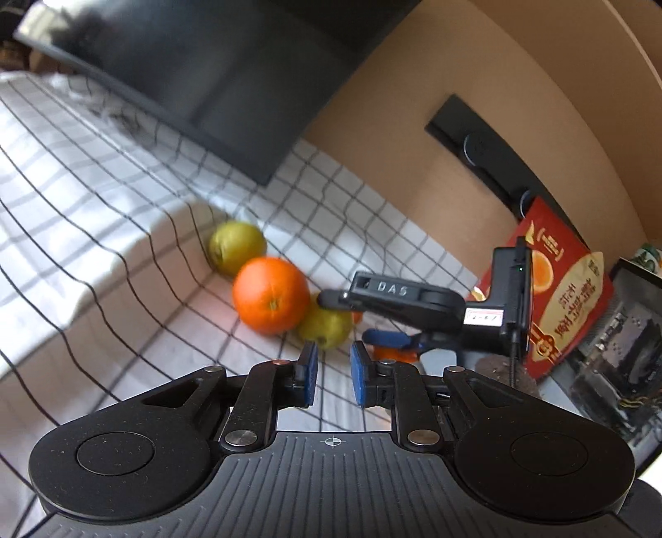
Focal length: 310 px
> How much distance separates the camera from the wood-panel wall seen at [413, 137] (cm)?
46.2cm.
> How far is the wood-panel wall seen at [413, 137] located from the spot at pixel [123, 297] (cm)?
46.4cm.
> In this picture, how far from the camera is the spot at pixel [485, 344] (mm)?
223mm.
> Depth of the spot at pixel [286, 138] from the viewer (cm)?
33.8cm.
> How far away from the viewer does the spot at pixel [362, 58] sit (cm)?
31.5cm.
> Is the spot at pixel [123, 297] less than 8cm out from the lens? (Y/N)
N.
